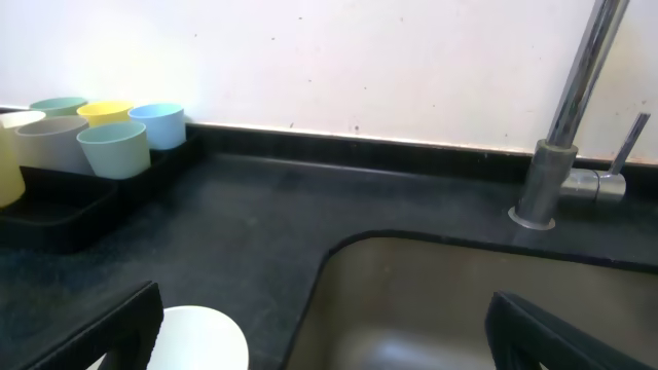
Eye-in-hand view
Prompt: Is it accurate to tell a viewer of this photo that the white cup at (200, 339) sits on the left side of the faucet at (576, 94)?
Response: yes

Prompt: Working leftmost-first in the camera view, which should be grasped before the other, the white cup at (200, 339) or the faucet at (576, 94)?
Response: the white cup

